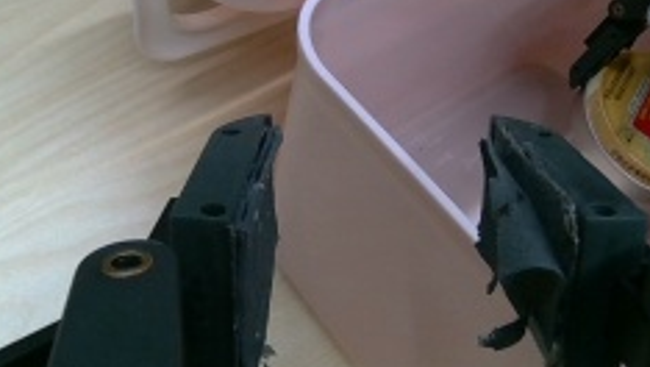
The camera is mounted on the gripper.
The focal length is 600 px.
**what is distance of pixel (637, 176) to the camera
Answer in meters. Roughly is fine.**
0.26 m.

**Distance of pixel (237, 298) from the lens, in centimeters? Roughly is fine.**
8 cm.

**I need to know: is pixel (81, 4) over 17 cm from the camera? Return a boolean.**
True

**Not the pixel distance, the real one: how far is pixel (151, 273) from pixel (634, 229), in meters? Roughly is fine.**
0.06 m.

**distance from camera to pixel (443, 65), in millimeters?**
264 mm.

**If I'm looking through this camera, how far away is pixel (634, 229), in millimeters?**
75 mm.

